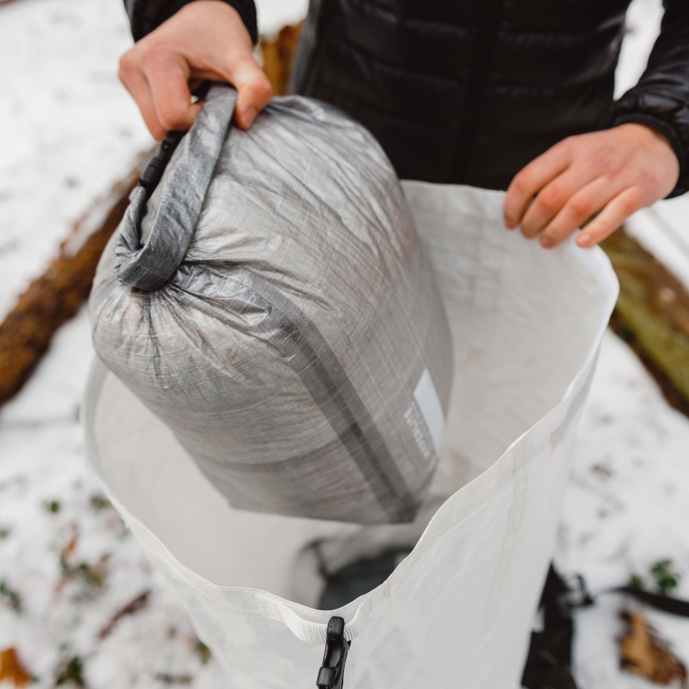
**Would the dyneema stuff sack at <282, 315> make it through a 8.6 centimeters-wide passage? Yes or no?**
no

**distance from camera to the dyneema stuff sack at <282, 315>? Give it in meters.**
0.501

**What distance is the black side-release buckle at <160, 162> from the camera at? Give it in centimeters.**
55.5

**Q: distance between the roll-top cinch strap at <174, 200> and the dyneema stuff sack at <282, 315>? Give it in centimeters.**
9.6

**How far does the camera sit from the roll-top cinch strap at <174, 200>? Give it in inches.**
20.0

